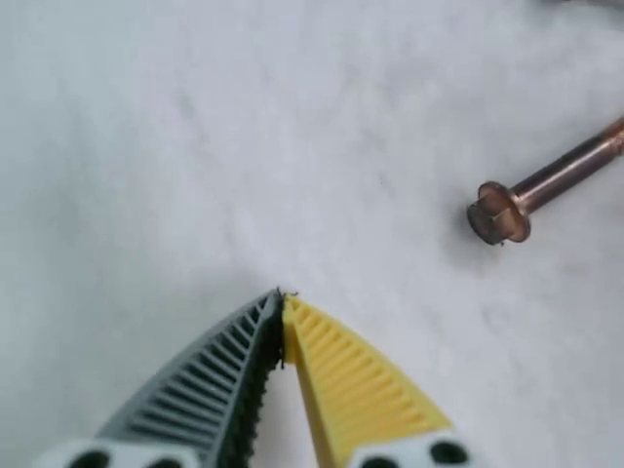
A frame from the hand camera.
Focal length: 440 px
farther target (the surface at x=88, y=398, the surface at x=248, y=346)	The surface at x=88, y=398.
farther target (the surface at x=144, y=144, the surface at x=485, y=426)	The surface at x=144, y=144.
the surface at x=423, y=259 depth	0.13 metres.
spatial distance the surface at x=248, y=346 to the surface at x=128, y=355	0.06 metres.
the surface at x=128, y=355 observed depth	0.14 metres.
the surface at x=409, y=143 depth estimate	0.14 metres.
